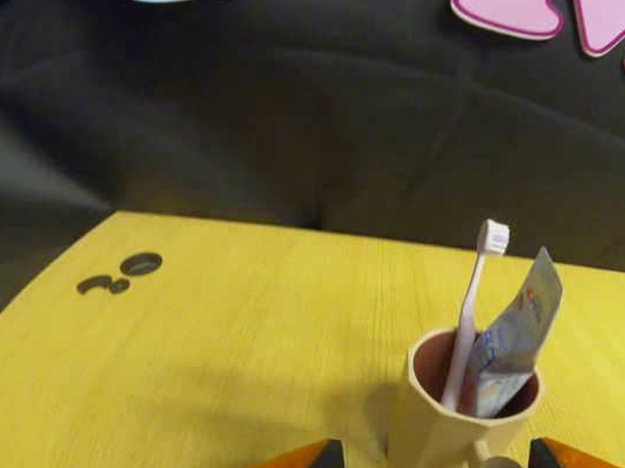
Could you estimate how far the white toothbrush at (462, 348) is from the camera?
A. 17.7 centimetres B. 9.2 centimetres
A. 17.7 centimetres

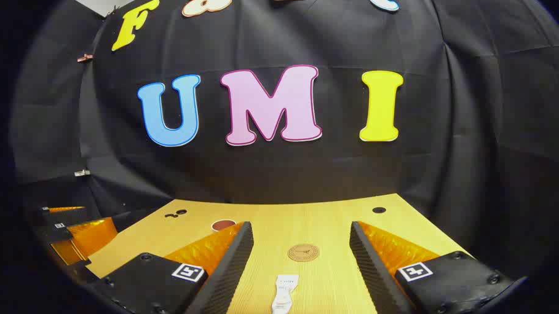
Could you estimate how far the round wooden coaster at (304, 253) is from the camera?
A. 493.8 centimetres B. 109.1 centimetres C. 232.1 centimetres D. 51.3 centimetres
D. 51.3 centimetres

